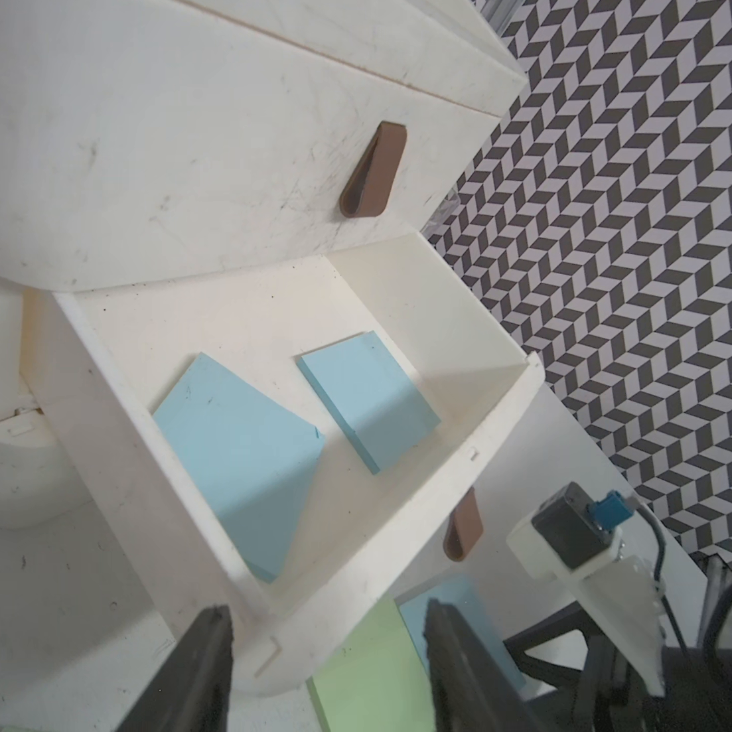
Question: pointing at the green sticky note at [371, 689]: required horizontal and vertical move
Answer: 41 mm right, 194 mm down

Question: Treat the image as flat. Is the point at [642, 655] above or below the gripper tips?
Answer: below

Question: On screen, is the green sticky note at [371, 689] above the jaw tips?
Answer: no

